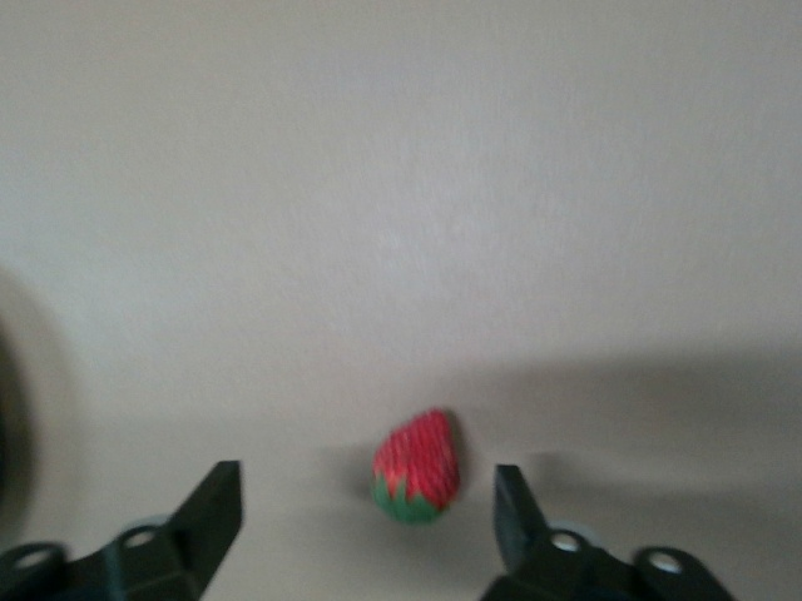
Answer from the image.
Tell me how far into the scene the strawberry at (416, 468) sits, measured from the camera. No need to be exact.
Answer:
7 inches
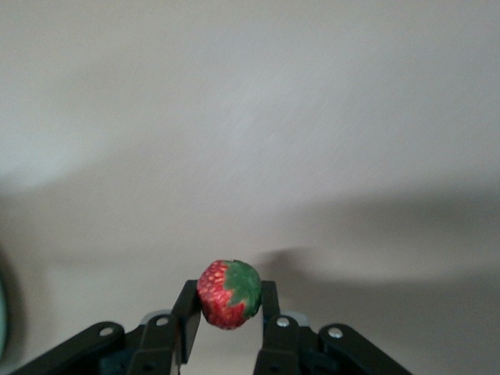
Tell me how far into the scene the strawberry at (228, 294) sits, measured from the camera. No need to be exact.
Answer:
5 inches
